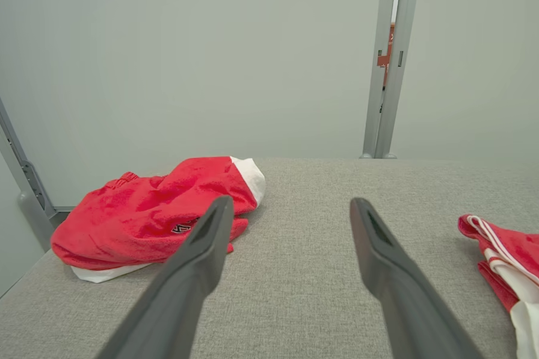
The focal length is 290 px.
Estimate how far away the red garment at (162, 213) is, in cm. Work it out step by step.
Actual size ≈ 21.0 cm
Endpoints: (51, 238), (263, 191)
Size in pixels = √((263 - 51)² + (238 - 191)²) = 217 px
Depth = focal length × actual size / size in pixels = 290 × 21.0 / 217 = 28.1 cm
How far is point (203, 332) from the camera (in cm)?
22.0
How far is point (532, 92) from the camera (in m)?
0.704
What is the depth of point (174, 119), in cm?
77.3
